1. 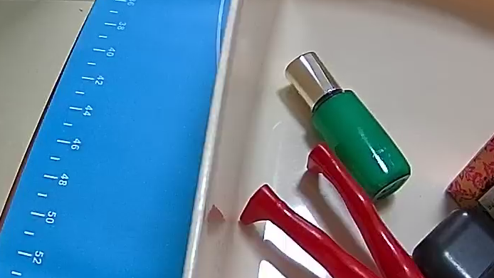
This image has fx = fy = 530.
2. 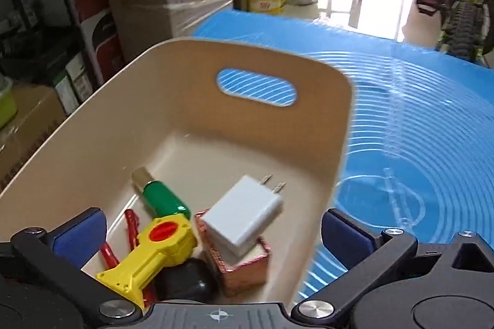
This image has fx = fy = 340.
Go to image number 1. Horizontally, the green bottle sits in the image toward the right.
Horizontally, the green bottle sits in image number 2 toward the left.
